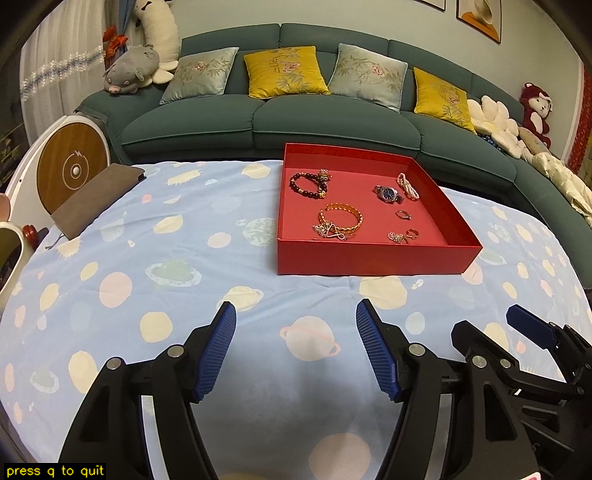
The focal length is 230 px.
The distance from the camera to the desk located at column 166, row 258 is 237mm.
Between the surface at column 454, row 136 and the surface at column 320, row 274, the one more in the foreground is the surface at column 320, row 274.
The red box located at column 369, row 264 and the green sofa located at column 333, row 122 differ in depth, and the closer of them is the red box.
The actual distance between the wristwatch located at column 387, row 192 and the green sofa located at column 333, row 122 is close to 607mm.
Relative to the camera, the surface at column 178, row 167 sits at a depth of 390mm.
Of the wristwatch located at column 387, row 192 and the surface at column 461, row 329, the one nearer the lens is the surface at column 461, row 329.
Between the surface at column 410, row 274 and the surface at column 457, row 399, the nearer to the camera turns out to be the surface at column 457, row 399.
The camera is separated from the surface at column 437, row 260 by 221mm.
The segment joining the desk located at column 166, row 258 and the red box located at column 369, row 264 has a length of 226mm.
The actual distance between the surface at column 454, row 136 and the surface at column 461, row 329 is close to 1129mm.
